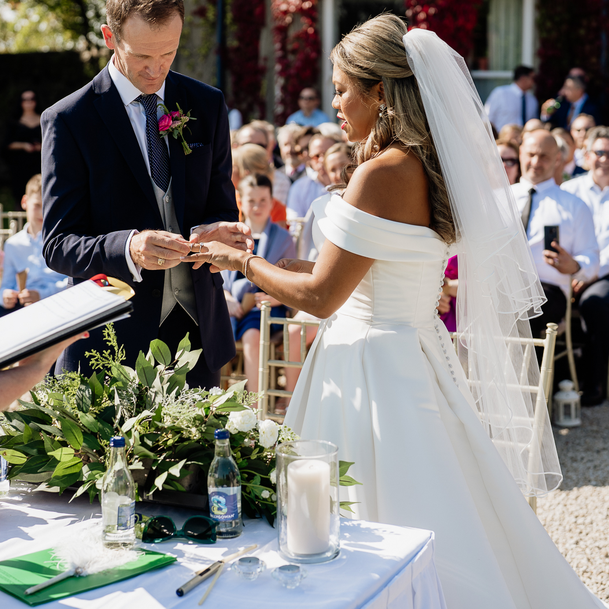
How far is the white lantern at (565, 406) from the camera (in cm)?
582.0
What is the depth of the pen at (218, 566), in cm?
189.5
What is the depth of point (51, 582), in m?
1.905
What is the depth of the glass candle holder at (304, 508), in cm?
199.6
